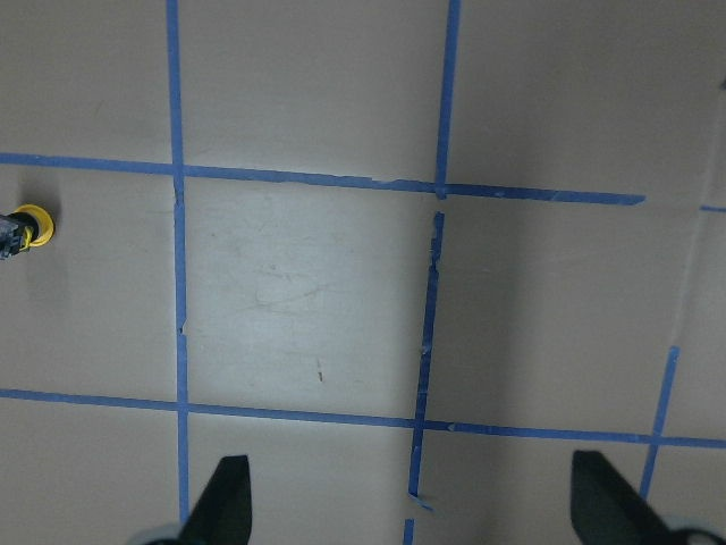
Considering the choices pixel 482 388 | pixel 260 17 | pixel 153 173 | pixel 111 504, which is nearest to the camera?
pixel 260 17

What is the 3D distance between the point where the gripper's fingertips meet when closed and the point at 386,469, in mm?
418

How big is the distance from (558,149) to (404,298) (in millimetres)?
194

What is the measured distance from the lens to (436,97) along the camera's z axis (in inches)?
18.20

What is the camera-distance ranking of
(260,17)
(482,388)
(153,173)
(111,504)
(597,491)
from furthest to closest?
1. (111,504)
2. (482,388)
3. (153,173)
4. (260,17)
5. (597,491)

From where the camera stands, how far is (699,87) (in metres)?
0.46

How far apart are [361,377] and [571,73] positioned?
1.115 ft

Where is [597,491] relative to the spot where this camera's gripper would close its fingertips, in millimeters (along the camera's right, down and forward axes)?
(44, -5, -32)

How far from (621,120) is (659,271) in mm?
146

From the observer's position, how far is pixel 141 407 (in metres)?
0.54

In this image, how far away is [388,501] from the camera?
0.56m

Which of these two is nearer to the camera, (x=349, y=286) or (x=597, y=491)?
(x=597, y=491)

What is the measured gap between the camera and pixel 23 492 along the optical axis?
566mm

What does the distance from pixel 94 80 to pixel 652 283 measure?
544 millimetres

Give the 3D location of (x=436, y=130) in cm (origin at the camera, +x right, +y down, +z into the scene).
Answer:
(6.2, -12.9, 46.9)

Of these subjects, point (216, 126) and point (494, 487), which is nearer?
point (216, 126)

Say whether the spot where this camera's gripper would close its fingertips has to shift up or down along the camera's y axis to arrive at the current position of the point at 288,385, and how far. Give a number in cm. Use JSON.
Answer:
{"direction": "down", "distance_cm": 5.4}

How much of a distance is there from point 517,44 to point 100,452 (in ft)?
1.87

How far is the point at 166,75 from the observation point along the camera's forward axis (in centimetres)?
46.2

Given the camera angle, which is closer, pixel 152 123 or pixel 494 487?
pixel 152 123

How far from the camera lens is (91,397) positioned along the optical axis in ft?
1.76

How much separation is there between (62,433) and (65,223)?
22.3cm

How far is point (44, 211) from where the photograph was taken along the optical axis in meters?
0.49

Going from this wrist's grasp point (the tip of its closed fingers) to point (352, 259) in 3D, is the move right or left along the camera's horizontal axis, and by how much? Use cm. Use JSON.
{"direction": "left", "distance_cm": 2.6}

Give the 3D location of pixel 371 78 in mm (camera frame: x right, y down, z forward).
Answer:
(5, -171, 459)

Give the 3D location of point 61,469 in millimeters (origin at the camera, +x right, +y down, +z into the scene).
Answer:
(-324, 207, 558)

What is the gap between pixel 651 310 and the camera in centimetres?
50.6
